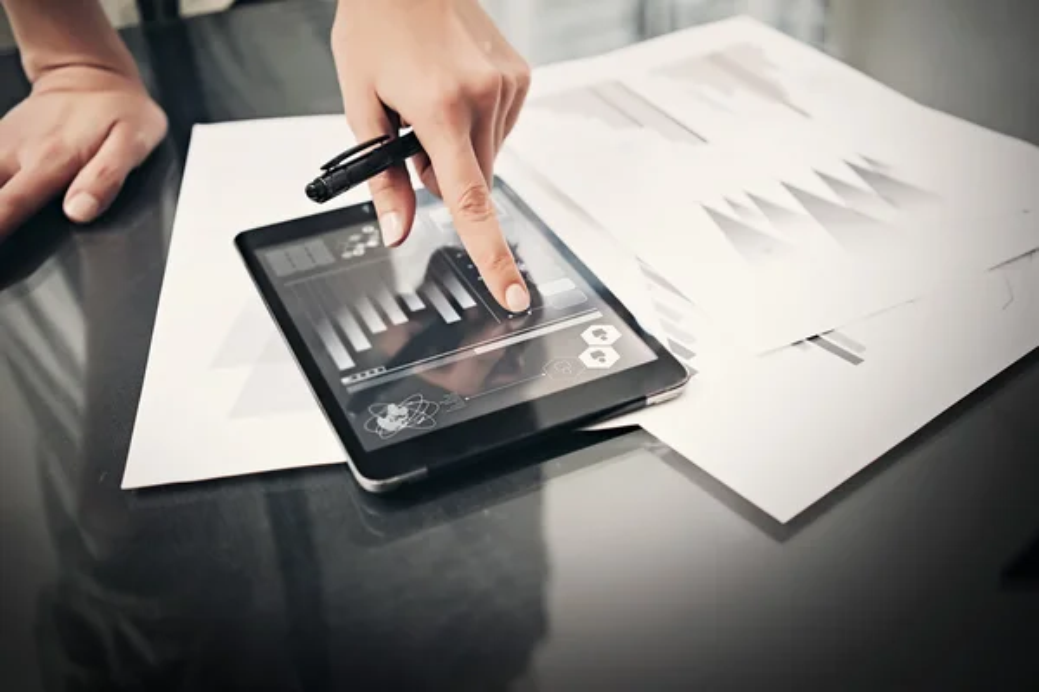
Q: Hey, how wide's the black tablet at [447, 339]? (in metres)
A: 0.124 m
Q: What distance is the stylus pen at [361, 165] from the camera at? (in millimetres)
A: 664 mm
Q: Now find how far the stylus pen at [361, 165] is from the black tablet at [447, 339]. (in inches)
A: 3.8 in
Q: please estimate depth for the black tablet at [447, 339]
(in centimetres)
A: 62.0 cm
